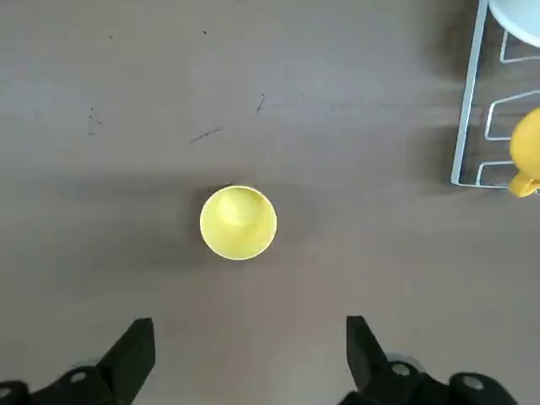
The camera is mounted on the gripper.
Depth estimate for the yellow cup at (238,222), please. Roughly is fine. 15 in
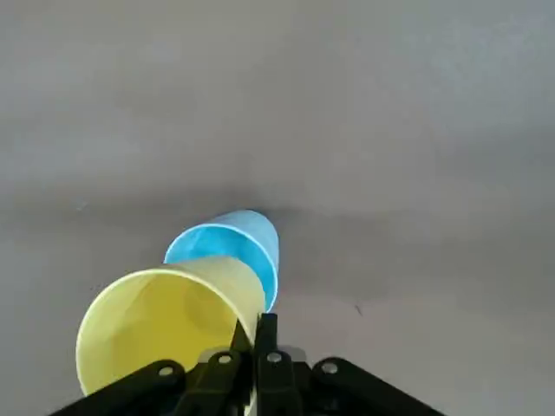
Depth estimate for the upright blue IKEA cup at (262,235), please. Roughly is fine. 10 in
